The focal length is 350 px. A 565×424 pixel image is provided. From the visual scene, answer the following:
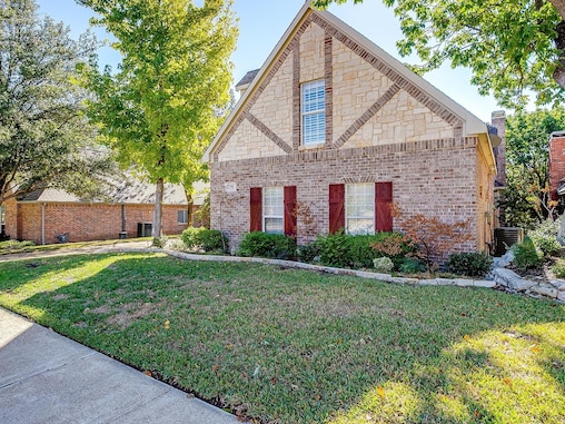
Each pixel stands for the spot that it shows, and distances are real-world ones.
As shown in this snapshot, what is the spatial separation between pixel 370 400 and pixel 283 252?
7457 millimetres

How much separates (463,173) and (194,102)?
9.98 metres

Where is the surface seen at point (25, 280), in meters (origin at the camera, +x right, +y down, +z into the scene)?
(-6.50, 1.74, 8.35)

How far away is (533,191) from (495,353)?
22.3 meters

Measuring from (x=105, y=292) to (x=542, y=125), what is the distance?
113 ft

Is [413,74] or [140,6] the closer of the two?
[413,74]

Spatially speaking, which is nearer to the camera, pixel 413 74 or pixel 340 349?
pixel 340 349

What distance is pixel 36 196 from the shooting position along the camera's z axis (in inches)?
731

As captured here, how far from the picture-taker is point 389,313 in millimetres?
5644

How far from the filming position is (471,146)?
8858mm

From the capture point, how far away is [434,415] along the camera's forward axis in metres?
3.08

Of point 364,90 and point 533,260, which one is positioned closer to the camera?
point 533,260

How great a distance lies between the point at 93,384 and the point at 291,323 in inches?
106

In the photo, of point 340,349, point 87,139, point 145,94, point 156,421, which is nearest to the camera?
point 156,421

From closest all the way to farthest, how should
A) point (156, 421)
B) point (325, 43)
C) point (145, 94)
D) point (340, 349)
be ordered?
point (156, 421)
point (340, 349)
point (325, 43)
point (145, 94)

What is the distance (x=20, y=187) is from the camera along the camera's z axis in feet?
59.6

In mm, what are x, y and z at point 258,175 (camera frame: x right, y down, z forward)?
(-848, -1249, 11925)

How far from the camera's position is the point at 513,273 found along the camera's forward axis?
7.48 metres

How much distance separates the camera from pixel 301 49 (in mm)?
11241

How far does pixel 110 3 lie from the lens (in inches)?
528

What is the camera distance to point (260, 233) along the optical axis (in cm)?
1117

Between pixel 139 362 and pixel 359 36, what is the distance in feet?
32.7

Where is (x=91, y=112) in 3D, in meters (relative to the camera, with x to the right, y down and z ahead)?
(-7.60, -3.93, 13.43)
